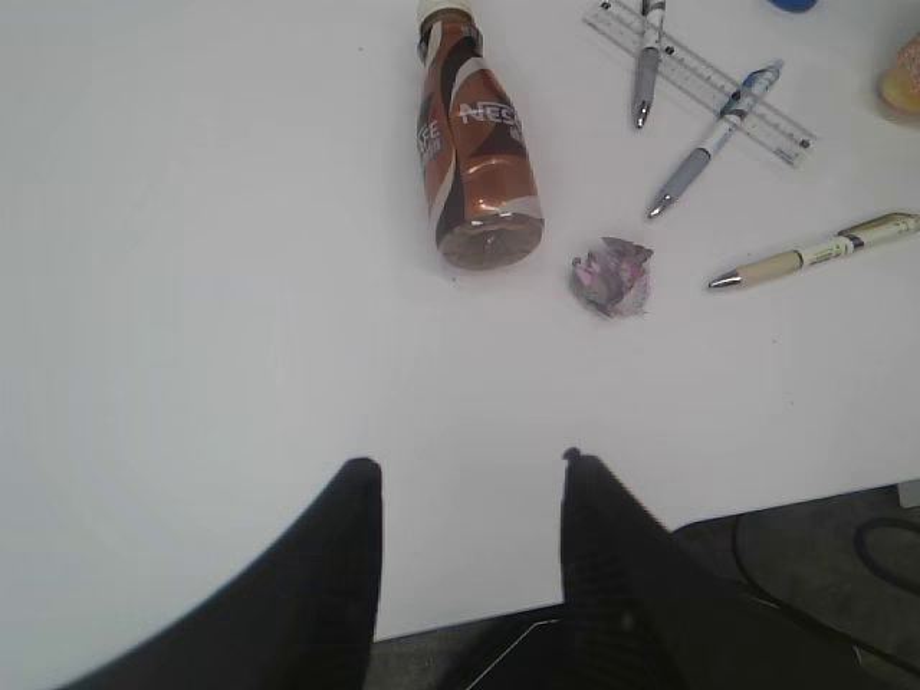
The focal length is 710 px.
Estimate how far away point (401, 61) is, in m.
0.436
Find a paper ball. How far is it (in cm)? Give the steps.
Position in the image: (614, 275)
Endpoints: (605, 316), (613, 237)
Size in the image = √((613 − 605)² + (316 − 237)²) = 79 px
True size ≈ 4.5 cm
Distance = focal length × true size / size in the image = 710 × 4.5 / 79 = 40.4 cm
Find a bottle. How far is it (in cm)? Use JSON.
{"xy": [475, 144], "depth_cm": 35.2}
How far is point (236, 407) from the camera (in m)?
0.356
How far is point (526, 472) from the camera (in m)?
0.357
